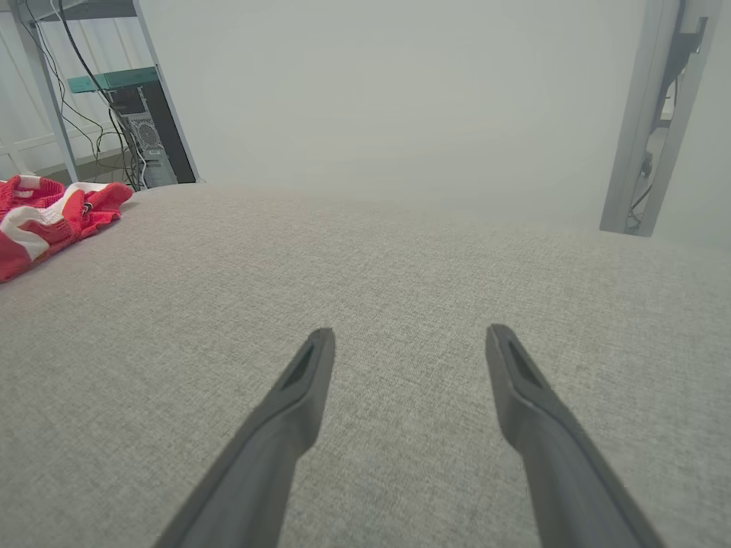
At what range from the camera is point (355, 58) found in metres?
0.63

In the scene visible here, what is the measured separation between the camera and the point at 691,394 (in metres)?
0.12

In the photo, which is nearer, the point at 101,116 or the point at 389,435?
the point at 389,435

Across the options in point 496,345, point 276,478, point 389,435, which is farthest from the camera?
point 389,435

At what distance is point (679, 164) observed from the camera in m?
0.43

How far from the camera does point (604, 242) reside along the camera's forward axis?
23.2 cm

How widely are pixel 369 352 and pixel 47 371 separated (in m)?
0.15

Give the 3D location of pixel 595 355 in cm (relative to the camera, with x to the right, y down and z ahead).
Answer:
(9.2, 3.3, 14.0)

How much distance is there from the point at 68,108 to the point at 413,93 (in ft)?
5.86

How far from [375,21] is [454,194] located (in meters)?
0.28

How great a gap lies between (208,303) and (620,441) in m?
0.20

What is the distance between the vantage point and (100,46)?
2.45m

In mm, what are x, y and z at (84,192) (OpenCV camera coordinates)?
(-255, -74, 370)

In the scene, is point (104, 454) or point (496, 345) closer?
point (496, 345)

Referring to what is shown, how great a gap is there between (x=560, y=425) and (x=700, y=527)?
0.214ft

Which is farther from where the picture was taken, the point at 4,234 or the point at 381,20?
the point at 381,20

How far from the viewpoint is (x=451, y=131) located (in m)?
0.59

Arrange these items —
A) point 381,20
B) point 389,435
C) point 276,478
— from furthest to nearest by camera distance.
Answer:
point 381,20
point 389,435
point 276,478

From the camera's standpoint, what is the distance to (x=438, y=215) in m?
0.31

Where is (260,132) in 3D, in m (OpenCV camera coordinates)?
(-0.217, -0.295, 0.835)

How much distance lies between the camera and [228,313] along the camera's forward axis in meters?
0.20

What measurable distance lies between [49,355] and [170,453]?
0.11 m

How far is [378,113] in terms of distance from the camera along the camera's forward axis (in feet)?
2.12
